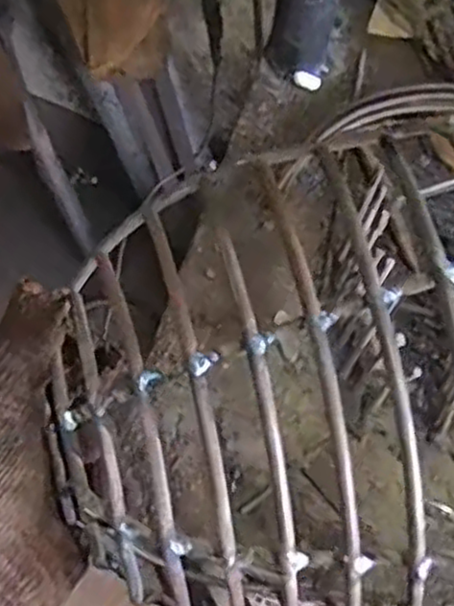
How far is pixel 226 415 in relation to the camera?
1.575ft

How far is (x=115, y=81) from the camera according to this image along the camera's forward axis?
120.6 cm

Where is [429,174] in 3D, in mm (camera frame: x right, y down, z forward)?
(162, -101, 595)

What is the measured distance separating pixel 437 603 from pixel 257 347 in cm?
27.6

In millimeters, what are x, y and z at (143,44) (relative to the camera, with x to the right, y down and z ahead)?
(-129, -397, 1164)

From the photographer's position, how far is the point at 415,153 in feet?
1.973

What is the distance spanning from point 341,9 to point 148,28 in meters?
0.534

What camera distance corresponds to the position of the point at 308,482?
456 millimetres

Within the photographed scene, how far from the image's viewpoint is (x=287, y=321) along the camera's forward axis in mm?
514

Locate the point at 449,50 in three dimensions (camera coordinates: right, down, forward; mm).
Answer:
(186, -210, 630)

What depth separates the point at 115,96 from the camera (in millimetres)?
1243

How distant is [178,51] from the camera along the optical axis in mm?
1354

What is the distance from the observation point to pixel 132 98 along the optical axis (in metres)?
1.244

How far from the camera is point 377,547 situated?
0.451 m
